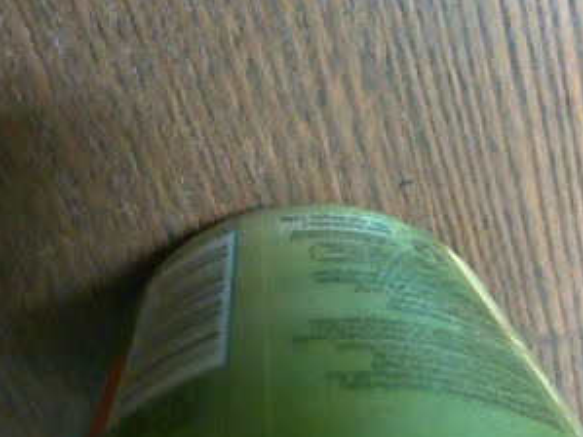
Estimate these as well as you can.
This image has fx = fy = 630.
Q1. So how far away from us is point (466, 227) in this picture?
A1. 0.108 m

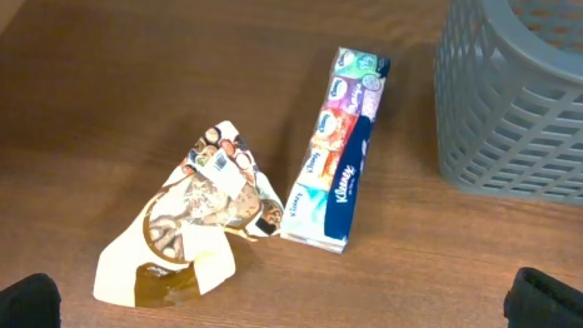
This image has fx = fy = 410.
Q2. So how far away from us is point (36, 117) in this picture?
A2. 0.571 m

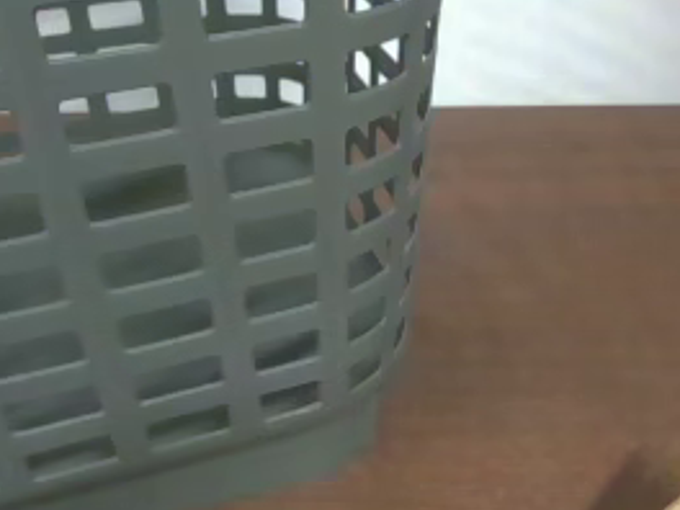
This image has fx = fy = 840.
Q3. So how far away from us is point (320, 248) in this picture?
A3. 0.253 m

